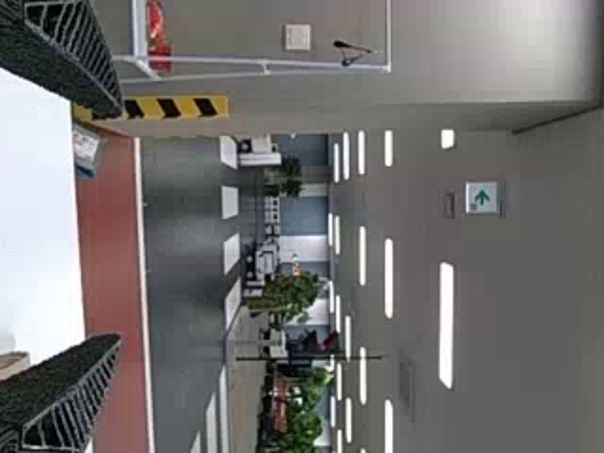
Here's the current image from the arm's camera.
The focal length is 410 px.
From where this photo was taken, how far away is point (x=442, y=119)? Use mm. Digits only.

2459

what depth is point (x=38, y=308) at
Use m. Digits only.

0.479

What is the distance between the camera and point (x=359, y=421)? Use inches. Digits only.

348.6

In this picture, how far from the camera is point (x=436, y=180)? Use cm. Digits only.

447.0

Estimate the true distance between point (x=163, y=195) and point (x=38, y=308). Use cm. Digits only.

338.3

